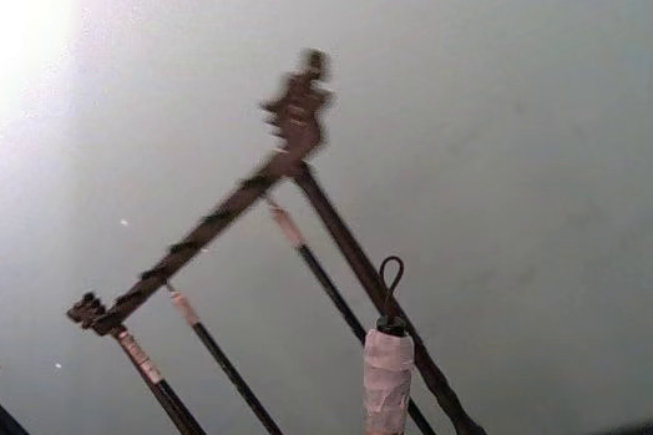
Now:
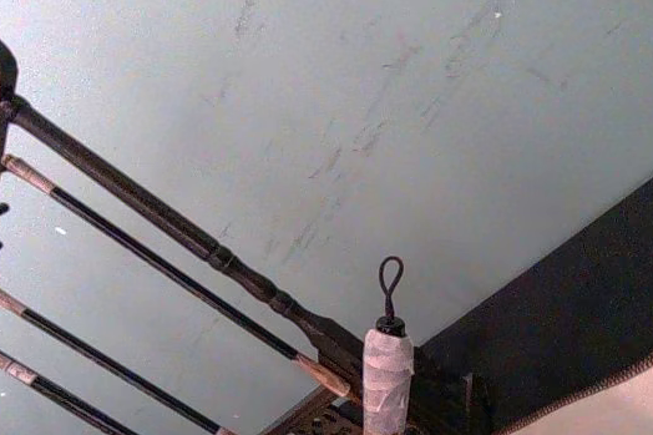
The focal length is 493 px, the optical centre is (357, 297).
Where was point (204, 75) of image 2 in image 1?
[405, 173]
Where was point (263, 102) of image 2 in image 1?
[446, 211]
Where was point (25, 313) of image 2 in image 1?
[197, 326]
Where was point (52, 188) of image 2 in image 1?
[303, 246]
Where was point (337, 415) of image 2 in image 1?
out of view
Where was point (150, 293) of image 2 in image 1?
[254, 328]
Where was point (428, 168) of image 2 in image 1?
[570, 313]
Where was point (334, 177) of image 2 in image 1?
[480, 291]
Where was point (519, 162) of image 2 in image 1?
out of view
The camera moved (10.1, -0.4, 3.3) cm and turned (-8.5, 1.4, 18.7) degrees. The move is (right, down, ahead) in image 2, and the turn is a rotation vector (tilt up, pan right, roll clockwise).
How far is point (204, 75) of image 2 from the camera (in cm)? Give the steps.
Same point in image 1: (405, 173)
Lens distortion: small
With the camera's turn undone = (405, 173) rotated by (8.5, -1.4, -18.7) degrees = (339, 86)
Disparity in x = 339 - 204 = 135 px
Pixels from centre = 339 - 357 = -18 px
Depth = (focal length · move right - pixels from centre · move ahead) / disparity = (493 · 10.1 - (-18) · 3.3) / 135 = (4979.3 - (-59.4)) / 135 = 5038.7 / 135 = 37.3 cm
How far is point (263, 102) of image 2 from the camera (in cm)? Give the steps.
Same point in image 1: (446, 211)
Lens distortion: small
With the camera's turn undone = (446, 211) rotated by (8.5, -1.4, -18.7) degrees = (392, 111)
Disparity in x = 392 - 263 = 129 px
Pixels from centre = 392 - 357 = 35 px
Depth = (focal length · move right - pixels from centre · move ahead) / disparity = (493 · 10.1 - 35 · 3.3) / 129 = (4979.3 - 115.5) / 129 = 4863.8 / 129 = 37.7 cm
